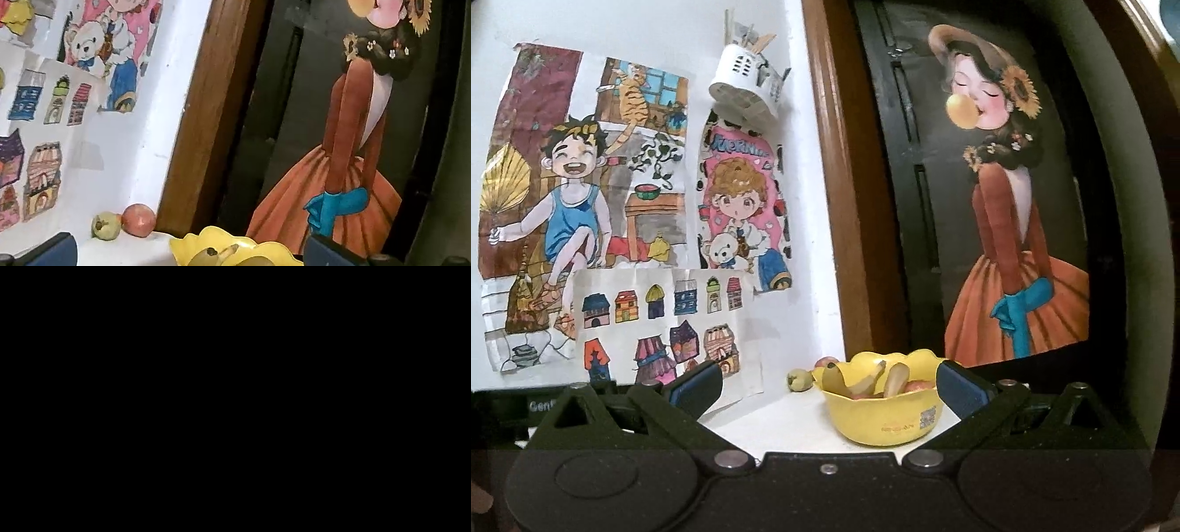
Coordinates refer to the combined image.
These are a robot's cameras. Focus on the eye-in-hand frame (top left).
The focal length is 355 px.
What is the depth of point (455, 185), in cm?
117.8
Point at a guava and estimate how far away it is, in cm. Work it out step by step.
Location: (105, 226)
Opposite edges: (90, 226), (121, 226)
Size in pixels = 121 - 90 = 31 px
Real size: about 5.7 cm
Depth = focal length * real size / size in pixels = 355 * 5.7 / 31 = 65.3 cm
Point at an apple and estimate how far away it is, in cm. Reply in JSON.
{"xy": [140, 219], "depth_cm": 66.5}
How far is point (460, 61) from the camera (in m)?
1.29
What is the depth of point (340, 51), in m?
0.94
